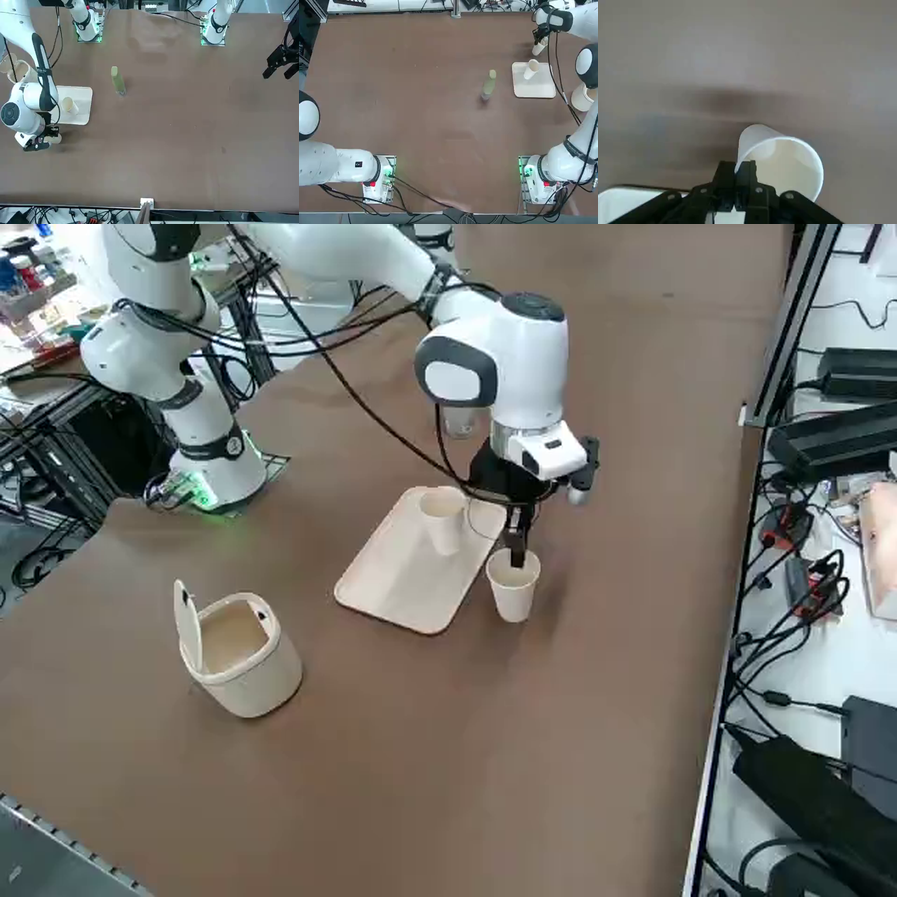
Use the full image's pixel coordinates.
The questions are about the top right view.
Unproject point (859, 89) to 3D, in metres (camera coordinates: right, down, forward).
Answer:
(0.160, -0.035, 0.259)

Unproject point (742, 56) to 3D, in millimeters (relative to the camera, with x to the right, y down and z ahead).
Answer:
(-8, -74, 233)

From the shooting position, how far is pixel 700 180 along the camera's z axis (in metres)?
0.254

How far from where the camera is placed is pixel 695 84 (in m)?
0.232

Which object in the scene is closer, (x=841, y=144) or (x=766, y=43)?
(x=766, y=43)

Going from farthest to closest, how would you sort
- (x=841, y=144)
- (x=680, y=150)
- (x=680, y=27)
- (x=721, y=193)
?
(x=841, y=144) > (x=680, y=150) > (x=680, y=27) > (x=721, y=193)

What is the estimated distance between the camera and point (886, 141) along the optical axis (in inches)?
10.95

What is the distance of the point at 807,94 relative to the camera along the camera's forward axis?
251 millimetres

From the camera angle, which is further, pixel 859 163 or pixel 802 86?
pixel 859 163

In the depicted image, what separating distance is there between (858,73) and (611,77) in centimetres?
32.6

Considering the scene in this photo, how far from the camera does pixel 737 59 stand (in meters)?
0.232

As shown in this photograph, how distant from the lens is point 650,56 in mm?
220

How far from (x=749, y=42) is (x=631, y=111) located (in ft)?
0.574

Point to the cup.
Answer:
(784, 158)

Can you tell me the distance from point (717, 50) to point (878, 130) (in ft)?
0.863

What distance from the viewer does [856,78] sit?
25.5 centimetres

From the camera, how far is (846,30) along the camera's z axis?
0.242m

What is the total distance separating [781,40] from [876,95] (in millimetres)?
162
